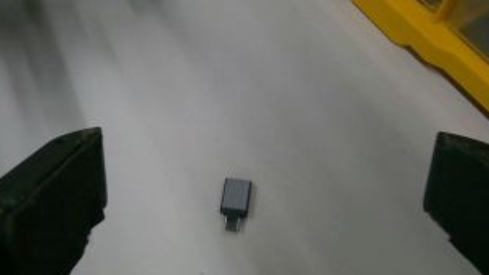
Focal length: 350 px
- Looking at the small dark adapter, how wide is it? Tell me briefly.
- Measured across, the small dark adapter comes to 0.6 inches.
- If you measured the small dark adapter with a tape, what would you get along its longest side? Tell me briefly.
- At its longest, the small dark adapter measures roughly 1.0 inches.
